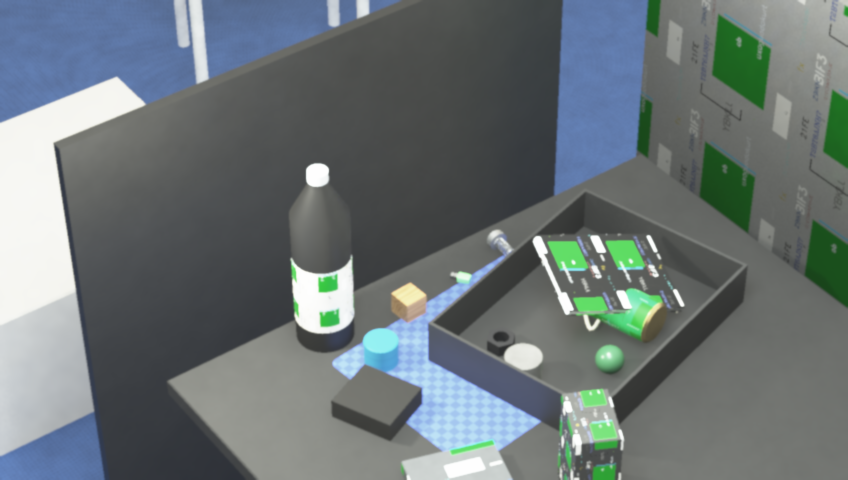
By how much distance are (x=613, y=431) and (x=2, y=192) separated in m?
1.821

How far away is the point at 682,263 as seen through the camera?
10.467ft

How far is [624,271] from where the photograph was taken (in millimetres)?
3092

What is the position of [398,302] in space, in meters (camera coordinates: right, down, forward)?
(-0.039, 0.095, 3.115)

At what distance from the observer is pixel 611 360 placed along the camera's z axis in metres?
3.003

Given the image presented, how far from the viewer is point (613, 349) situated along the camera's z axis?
9.878 ft

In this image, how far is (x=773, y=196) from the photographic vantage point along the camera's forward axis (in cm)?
318.6

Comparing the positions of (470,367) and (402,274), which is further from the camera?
(402,274)

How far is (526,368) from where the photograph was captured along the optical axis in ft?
9.782

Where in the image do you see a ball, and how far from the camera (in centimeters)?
(609,359), 300.3 centimeters

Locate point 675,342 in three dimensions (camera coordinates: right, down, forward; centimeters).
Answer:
(36.6, 14.9, 300.0)

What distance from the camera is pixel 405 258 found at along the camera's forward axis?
3.602 meters

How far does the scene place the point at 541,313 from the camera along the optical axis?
10.284 feet

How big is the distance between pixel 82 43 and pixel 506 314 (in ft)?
7.497

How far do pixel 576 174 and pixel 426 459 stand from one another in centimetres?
191.1

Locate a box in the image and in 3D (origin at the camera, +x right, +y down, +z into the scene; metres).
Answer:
(589, 437), at (0.218, 0.261, 2.716)

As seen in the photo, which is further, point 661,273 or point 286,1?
point 286,1

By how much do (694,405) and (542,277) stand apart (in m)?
0.349

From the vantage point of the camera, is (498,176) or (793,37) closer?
(793,37)
